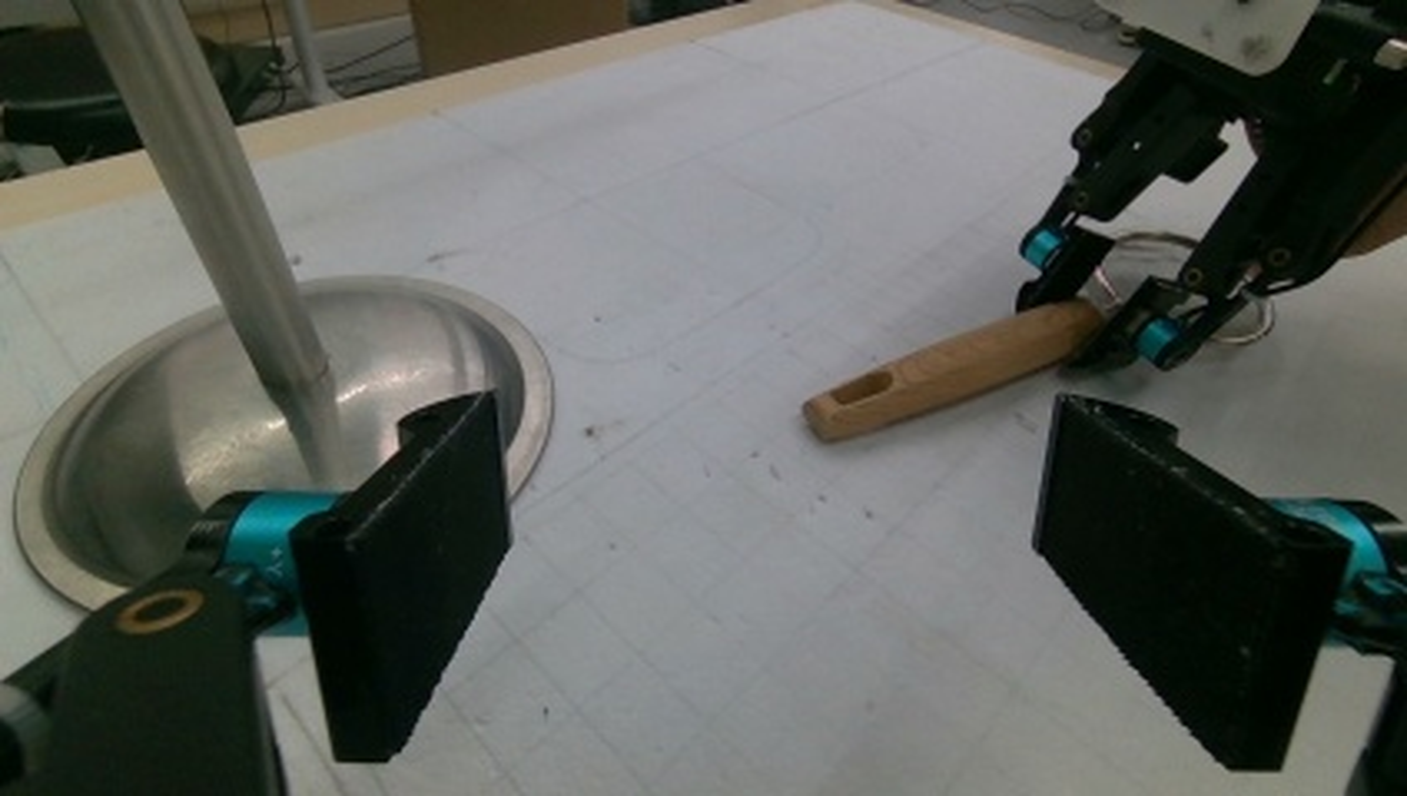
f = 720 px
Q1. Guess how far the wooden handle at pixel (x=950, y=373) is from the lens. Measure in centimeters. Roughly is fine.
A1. 24 centimeters.

